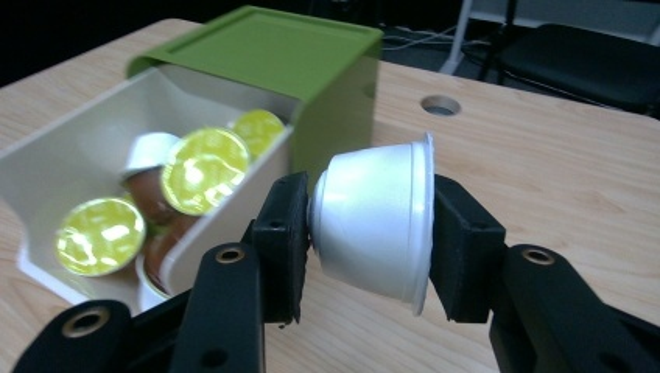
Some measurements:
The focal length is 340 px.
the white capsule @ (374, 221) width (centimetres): 3
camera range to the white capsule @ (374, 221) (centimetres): 8
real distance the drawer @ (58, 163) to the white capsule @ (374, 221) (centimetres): 22
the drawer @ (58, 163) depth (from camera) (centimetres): 21
